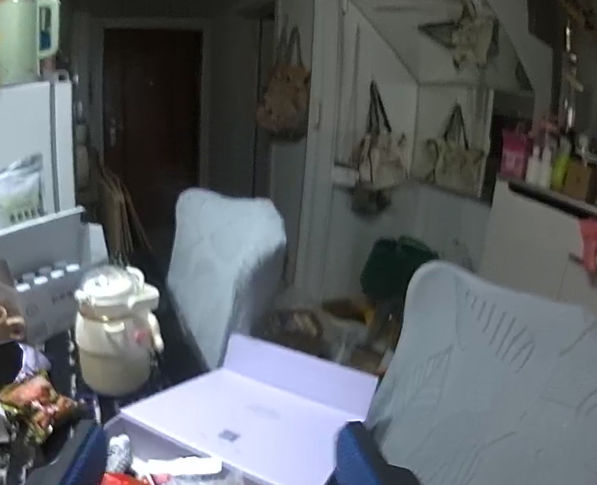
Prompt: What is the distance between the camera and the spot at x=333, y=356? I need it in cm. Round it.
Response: 180

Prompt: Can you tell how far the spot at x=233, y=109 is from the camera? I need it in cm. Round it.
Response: 337

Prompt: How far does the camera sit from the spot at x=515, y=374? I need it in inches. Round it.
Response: 17

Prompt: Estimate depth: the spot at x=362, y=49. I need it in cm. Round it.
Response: 194

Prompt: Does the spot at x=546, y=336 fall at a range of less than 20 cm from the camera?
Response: no

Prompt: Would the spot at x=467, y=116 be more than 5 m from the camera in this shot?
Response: no

